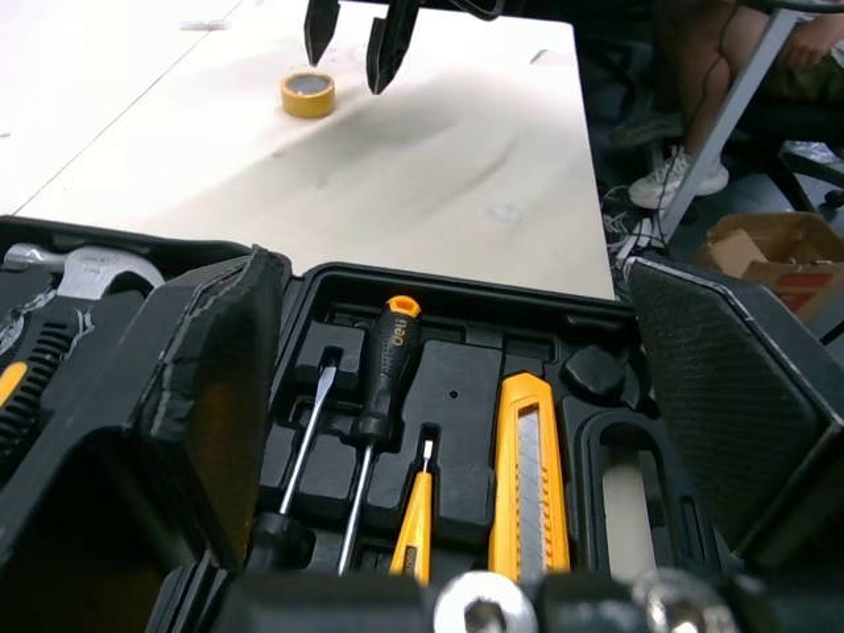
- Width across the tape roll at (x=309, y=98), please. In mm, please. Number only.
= 42
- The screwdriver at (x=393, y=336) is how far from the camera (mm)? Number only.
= 247
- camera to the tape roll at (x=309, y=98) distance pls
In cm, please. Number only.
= 40.9
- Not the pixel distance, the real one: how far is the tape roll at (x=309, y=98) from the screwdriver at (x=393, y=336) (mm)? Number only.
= 255
